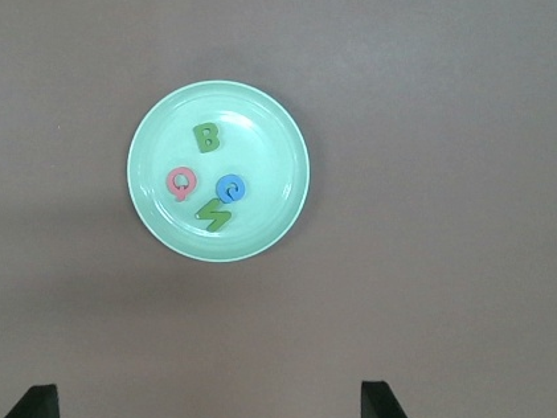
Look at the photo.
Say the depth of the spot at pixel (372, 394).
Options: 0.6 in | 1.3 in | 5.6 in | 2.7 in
5.6 in
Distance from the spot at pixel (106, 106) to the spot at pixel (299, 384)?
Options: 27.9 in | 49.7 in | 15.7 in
15.7 in
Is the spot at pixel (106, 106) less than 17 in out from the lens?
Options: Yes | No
No
